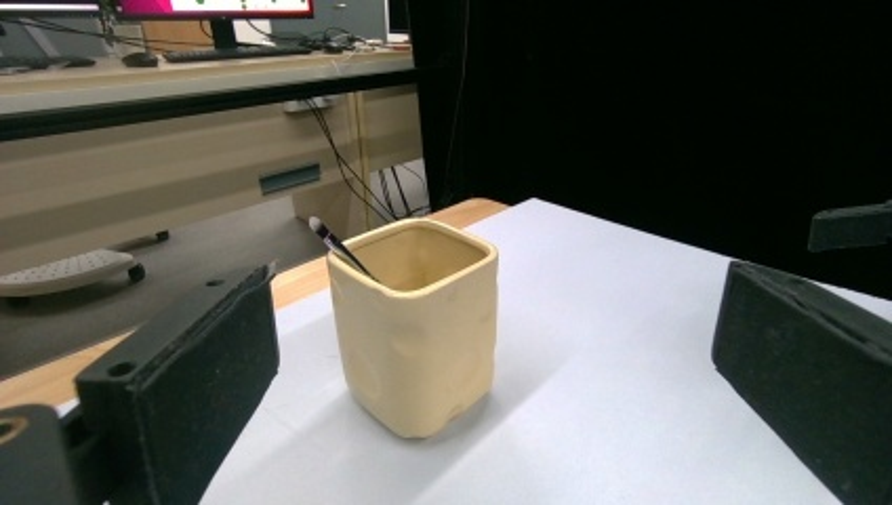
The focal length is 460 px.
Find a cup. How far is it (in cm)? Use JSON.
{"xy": [413, 316], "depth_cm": 23.0}
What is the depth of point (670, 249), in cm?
50.0
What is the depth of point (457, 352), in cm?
26.1
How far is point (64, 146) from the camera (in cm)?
107.5
